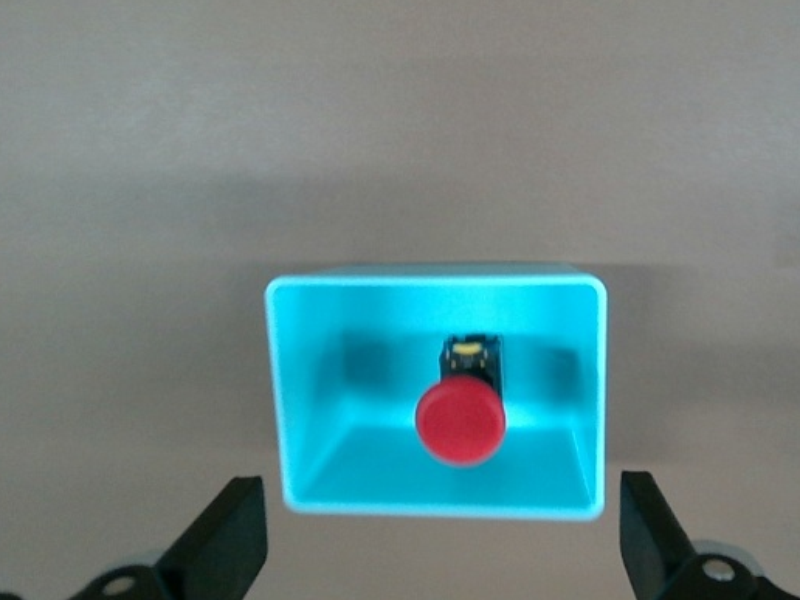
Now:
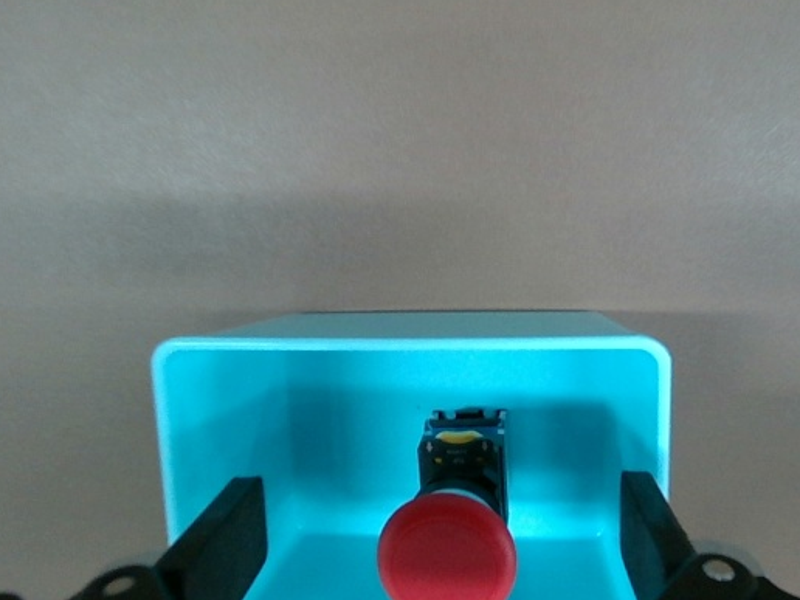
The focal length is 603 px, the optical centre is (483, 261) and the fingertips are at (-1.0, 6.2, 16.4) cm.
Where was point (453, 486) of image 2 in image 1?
[464, 376]
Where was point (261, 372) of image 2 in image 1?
[328, 305]
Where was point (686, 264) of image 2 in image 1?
[632, 228]
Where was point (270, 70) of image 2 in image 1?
[328, 85]
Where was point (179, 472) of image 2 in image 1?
[282, 368]
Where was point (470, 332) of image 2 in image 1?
[476, 272]
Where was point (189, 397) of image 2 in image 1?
[286, 320]
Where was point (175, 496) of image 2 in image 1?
[281, 383]
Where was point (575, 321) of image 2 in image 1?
[549, 268]
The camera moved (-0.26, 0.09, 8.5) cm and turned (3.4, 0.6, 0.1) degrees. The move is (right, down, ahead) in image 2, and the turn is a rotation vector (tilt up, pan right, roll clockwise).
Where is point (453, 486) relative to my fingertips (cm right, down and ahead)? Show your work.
In image 1: (464, 376)
Lens distortion: small
Without the rotation = (464, 376) rotated by (-3.4, -0.6, -0.1) degrees = (458, 414)
Parallax in y = 414 − 486 = -72 px
Pixels from centre = 414 − 261 = 153 px
Depth = (focal length × move down − pixels from centre × move ahead) / parallax = (603 × 0.09 − 153 × 8.5) / (-72) = (54.27 − 1300.5) / (-72) = -1246.23 / (-72) = 17.3 cm
Right of the camera = (x − centre x) × depth / focal length = (453 − 483) × 17.3 / 603 = -0.9 cm
Down from the camera = (y − centre y) × depth / focal length = (486 − 261) × 17.3 / 603 = 6.5 cm
Offset = (right, down, depth) − fingertips = (-0.9, 6.5, 17.3) − (-1.0, 6.2, 16.4) = (0.1, 0.3, 0.9) cm
Would closing now pinch that exact spot? maybe
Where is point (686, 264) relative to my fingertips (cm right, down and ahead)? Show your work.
In image 1: (632, 228)
Lens distortion: small
Without the rotation = (632, 228) rotated by (-3.4, -0.6, -0.1) degrees = (625, 264)
Parallax in x = 625 − 686 = -61 px
Pixels from centre = 625 − 483 = 142 px
Depth = (focal length × move right − pixels from centre × move ahead) / parallax = (603 × (-0.26) − 142 × 8.5) / (-61) = (-156.78 − 1207) / (-61) = -1363.78 / (-61) = 22.4 cm
Right of the camera = (x − centre x) × depth / focal length = (686 − 483) × 22.4 / 603 = 7.5 cm
Down from the camera = (y − centre y) × depth / focal length = (264 − 261) × 22.4 / 603 = 0.1 cm
Offset = (right, down, depth) − fingertips = (7.5, 0.1, 22.4) − (-1.0, 6.2, 16.4) = (8.5, -6.1, 6.0) cm
Would closing now pinch that exact spot? no
